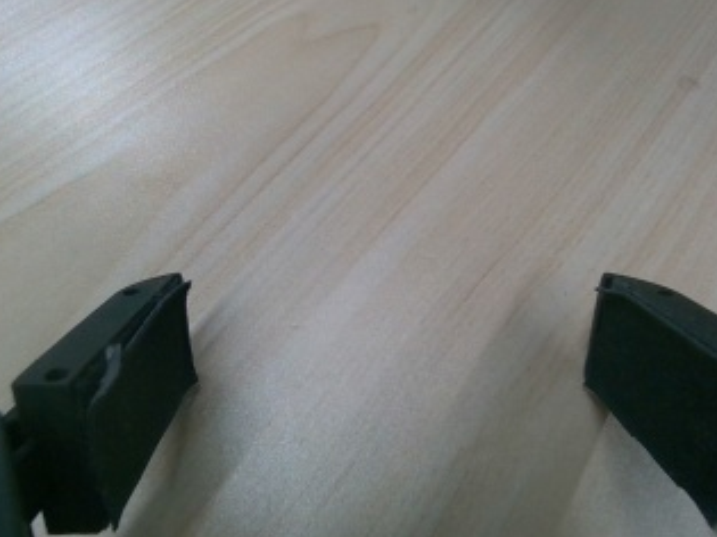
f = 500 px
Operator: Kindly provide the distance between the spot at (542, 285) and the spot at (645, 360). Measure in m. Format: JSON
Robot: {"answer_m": 0.038}
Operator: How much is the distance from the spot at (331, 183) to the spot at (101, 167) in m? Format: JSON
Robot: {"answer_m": 0.062}
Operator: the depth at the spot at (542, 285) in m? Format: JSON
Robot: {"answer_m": 0.116}
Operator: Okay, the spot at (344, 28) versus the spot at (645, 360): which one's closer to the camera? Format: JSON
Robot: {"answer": "spot at (645, 360)"}
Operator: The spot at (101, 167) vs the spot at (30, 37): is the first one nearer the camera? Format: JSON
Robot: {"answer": true}
